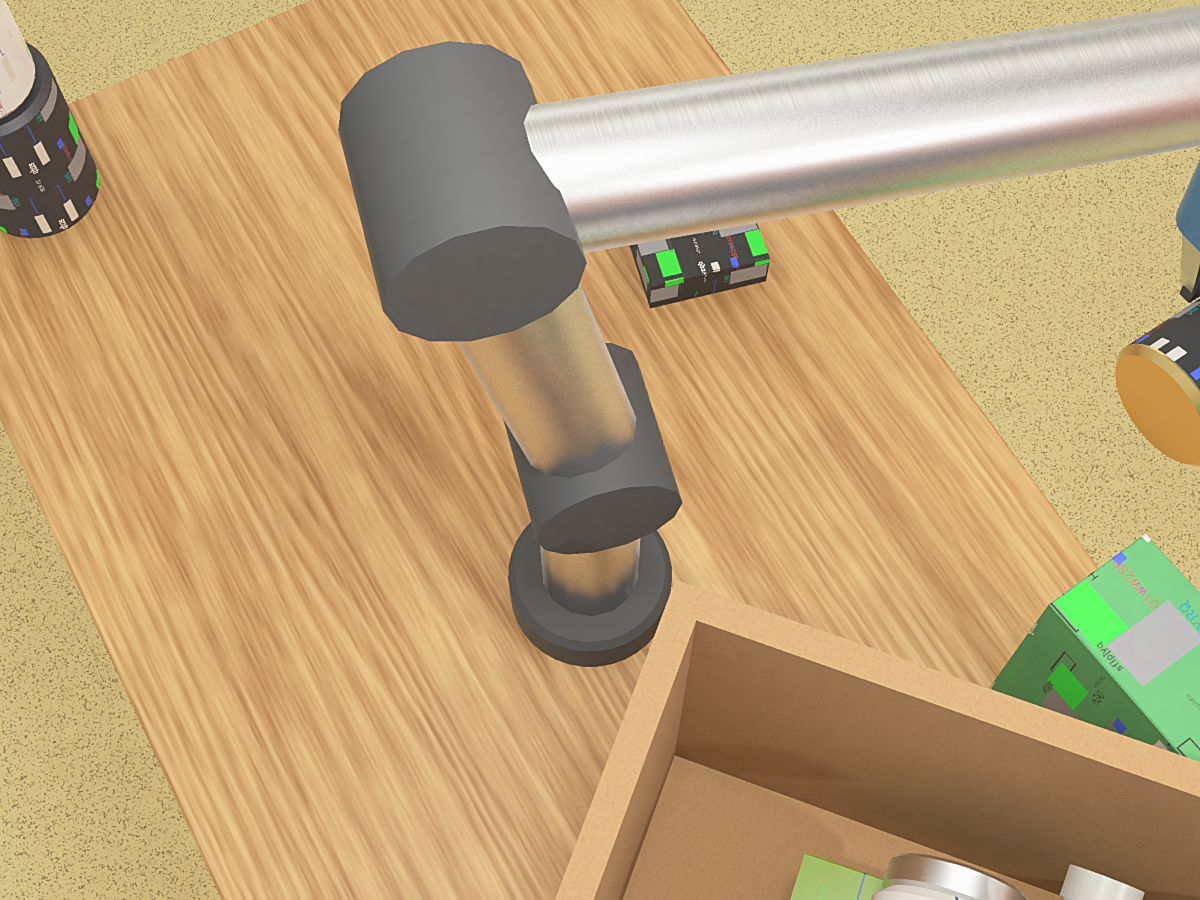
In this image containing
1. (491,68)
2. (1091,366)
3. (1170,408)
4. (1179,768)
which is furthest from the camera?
(1091,366)

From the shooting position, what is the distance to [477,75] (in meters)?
0.543

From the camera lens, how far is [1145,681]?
739 mm

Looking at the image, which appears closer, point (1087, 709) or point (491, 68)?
point (491, 68)

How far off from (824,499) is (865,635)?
0.084 meters

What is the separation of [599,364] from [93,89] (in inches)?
54.45

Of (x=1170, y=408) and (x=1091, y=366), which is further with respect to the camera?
(x=1091, y=366)

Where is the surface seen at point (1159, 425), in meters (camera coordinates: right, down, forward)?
(0.294, -0.013, 0.879)

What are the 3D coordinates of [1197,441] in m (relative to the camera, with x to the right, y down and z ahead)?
(0.305, -0.004, 0.854)

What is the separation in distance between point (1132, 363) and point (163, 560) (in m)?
0.540

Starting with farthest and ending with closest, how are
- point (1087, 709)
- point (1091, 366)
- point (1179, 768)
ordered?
point (1091, 366)
point (1087, 709)
point (1179, 768)

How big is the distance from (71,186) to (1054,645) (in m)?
0.632

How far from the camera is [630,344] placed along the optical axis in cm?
100.6

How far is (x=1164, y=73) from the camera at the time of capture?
0.594m

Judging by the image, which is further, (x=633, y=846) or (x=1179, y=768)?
(x=633, y=846)

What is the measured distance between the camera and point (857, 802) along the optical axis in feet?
2.787

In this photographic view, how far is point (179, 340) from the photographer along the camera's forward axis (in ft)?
3.303

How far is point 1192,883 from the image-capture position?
0.768 m

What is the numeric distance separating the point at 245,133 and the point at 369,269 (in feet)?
0.434

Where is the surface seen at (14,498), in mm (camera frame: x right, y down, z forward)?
(-580, 48, 1659)

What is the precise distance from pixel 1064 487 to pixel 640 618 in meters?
0.888

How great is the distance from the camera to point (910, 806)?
2.698 ft

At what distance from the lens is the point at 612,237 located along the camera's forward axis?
22.08 inches
